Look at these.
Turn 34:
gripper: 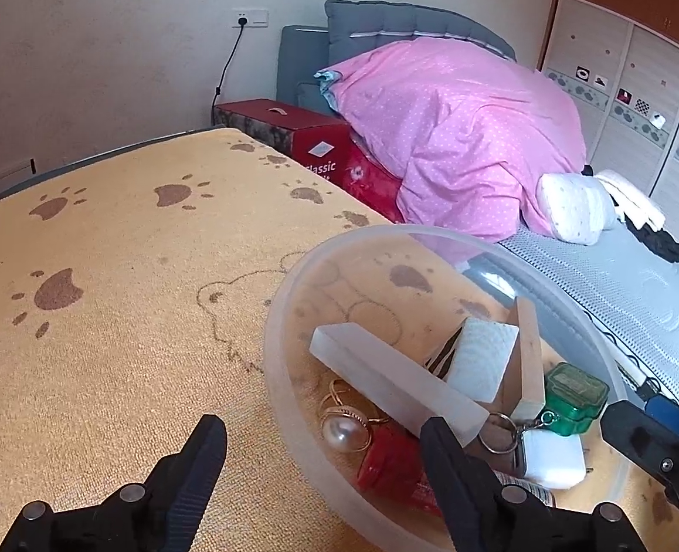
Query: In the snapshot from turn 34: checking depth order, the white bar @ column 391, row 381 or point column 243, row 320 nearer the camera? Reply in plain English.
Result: That would be the white bar @ column 391, row 381.
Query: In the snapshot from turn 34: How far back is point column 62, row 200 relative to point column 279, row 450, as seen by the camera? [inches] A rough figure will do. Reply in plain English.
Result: It's 5 inches deeper.
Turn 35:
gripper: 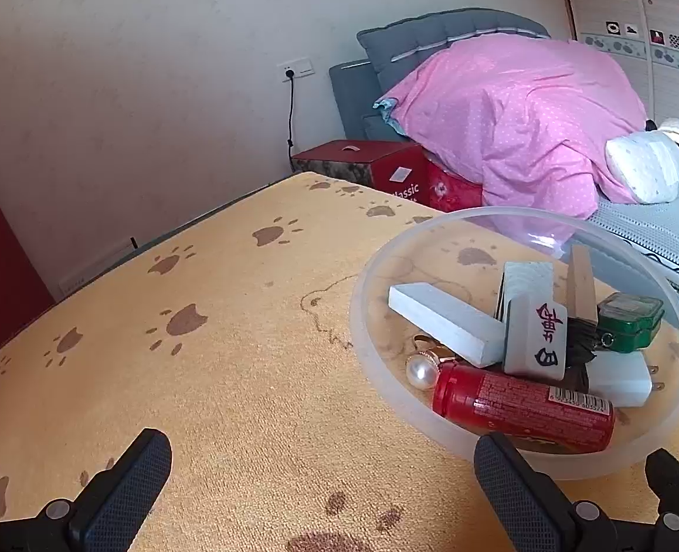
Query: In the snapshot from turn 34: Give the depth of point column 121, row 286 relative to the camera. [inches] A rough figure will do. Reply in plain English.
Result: It's about 8 inches away.
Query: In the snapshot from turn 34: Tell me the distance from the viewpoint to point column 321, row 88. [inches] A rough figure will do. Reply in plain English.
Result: I'd estimate 54 inches.
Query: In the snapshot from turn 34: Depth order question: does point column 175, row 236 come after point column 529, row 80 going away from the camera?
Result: No.
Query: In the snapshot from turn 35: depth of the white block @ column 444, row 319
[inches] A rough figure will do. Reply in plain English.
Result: Around 7 inches.
